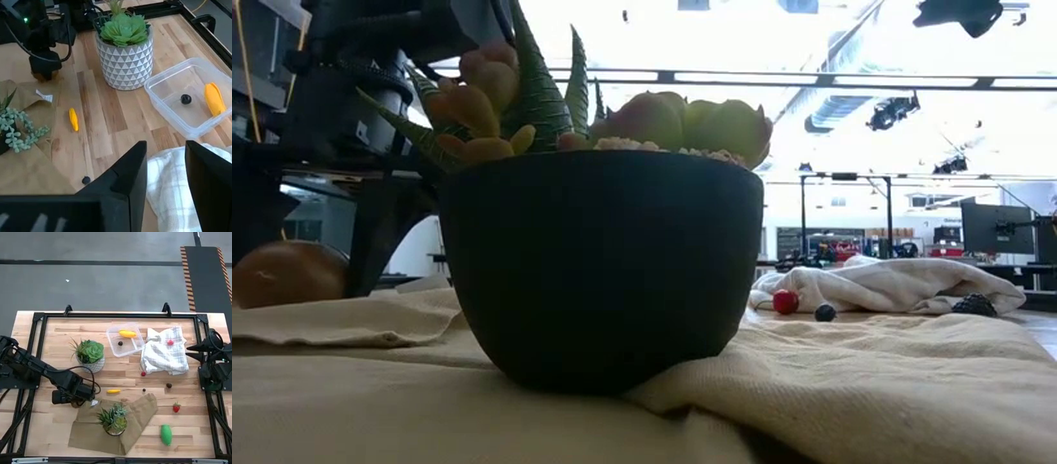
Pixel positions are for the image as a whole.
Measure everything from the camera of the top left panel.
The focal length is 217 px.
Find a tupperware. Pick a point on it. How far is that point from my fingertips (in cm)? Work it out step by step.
Where the fingertips would meet: pixel (169, 148), depth ≈ 10.9 cm
Tupperware: pixel (197, 96), depth ≈ 52.7 cm
Ahead = object depth − fingertip depth = 52.7 − 10.9 = 41.8 cm
Right of the fingertips ≈ 10.9 cm
Down from the fingertips ≈ -5.7 cm
Total distance = √(ahead² + right² + down²) = √(41.8² + 10.9² + (-5.7)²) = 43.6 cm
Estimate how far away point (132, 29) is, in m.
0.453
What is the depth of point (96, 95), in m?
0.531
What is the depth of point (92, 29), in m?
0.724
